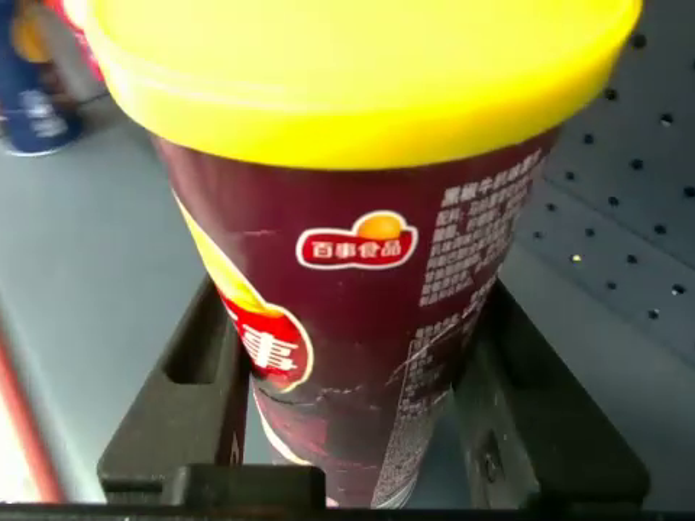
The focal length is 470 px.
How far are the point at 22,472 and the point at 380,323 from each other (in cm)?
24.4

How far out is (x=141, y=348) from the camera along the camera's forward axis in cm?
26.4

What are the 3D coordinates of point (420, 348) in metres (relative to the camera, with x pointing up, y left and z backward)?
(-0.015, -0.012, -0.081)

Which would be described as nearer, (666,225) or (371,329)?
(371,329)

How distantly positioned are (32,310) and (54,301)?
13 millimetres

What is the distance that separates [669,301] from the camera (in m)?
0.27

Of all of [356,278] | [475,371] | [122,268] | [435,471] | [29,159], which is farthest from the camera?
[29,159]

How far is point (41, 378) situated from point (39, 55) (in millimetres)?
224

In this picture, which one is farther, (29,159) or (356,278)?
(29,159)

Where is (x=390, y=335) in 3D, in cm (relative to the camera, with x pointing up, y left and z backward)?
(-1.2, -0.6, -7.5)

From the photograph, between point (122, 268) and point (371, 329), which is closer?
point (371, 329)

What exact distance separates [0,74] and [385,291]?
367 millimetres

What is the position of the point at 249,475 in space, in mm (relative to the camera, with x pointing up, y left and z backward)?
(-30, 14, -66)

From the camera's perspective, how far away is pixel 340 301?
2.65 inches

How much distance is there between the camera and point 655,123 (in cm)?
24.0

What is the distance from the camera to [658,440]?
0.25 m

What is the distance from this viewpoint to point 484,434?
0.09m

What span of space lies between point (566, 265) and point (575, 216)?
0.108 ft

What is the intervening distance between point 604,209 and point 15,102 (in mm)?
392

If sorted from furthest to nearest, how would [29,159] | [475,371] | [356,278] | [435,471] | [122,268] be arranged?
[29,159]
[122,268]
[435,471]
[475,371]
[356,278]

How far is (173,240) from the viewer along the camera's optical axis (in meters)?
0.32

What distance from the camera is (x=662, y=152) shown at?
0.24 meters

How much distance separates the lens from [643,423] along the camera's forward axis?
25.6cm
